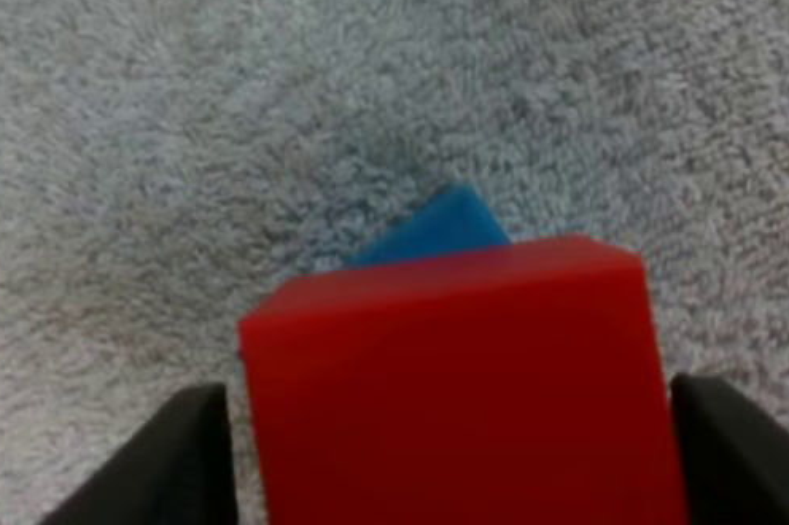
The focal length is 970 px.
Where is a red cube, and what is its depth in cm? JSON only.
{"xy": [473, 388], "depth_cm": 10.0}
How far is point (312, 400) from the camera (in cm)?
10.1
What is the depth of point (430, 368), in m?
0.100
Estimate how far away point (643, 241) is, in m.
0.164
